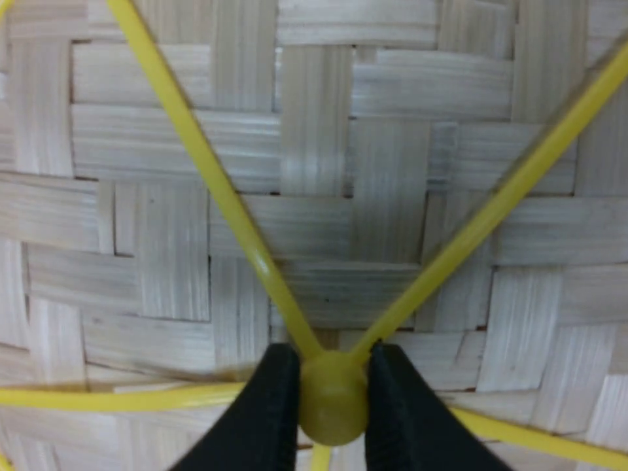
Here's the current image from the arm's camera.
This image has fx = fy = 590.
Question: Estimate depth: the spot at pixel (x=65, y=273). Roughly is fine.
Answer: ~13 cm.

Question: Estimate depth: the lid located at (x=390, y=197). Roughly is fine.
Answer: ~12 cm.

Question: Estimate depth: the spot at pixel (x=420, y=447). Roughly is fine.
Answer: ~8 cm.

Question: Estimate depth: the spot at pixel (x=280, y=184). Roughly is fine.
Answer: ~12 cm.

Question: Estimate depth: the spot at pixel (x=497, y=193). Roughly is fine.
Answer: ~12 cm.

Question: Estimate depth: the spot at pixel (x=401, y=437). Roughly is fine.
Answer: ~8 cm.

